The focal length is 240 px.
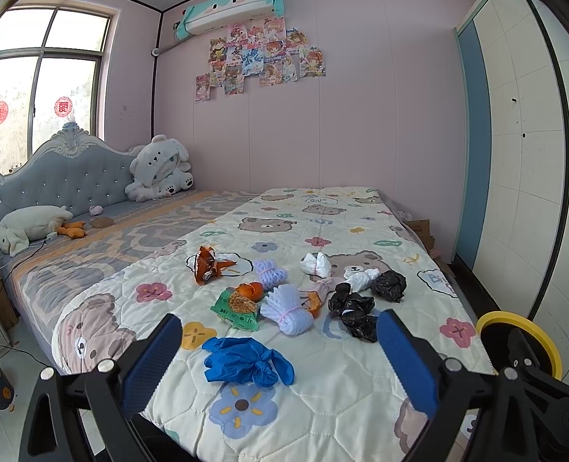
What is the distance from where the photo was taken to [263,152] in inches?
77.09

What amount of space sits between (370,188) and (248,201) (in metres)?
0.897

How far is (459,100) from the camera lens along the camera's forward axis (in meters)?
1.318

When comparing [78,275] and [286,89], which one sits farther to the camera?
[286,89]

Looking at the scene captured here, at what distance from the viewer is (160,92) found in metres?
2.056

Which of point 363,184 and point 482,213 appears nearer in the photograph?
point 482,213

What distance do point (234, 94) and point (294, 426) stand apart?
2.238m

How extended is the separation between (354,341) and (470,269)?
1612mm

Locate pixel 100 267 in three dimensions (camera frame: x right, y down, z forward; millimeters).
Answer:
(-587, 105, 599)

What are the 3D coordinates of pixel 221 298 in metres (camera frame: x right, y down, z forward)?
(-0.100, 0.105, 0.360)

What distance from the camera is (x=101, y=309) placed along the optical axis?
1.147 ft

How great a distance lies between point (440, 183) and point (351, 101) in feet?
3.066

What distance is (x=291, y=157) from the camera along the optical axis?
6.245ft

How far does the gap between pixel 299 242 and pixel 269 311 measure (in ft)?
1.418

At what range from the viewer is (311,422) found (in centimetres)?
19.1

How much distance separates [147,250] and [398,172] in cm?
172.8

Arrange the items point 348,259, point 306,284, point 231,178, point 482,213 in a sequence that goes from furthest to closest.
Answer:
point 231,178, point 482,213, point 348,259, point 306,284

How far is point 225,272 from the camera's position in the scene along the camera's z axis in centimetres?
56.0

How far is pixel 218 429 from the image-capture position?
0.602 ft

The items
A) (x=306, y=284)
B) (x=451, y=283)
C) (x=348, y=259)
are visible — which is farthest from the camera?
(x=451, y=283)

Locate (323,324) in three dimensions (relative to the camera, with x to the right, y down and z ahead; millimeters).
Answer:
(65, 153, 373)

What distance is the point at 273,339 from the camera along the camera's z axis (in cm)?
32.8

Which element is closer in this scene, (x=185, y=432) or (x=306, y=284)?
(x=185, y=432)
